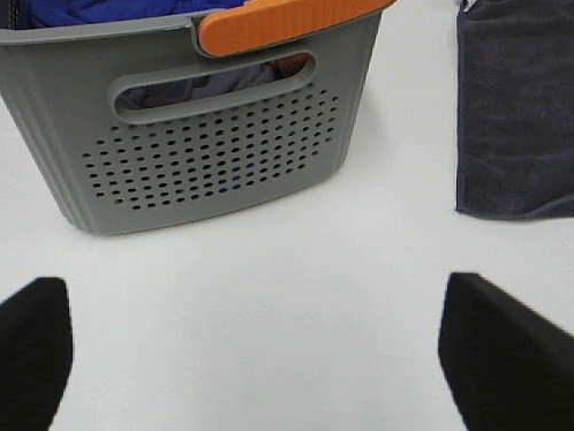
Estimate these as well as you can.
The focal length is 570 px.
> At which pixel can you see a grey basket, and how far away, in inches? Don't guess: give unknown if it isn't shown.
x=210, y=134, 13.8 in
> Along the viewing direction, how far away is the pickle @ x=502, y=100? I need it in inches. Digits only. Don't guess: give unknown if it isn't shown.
unknown
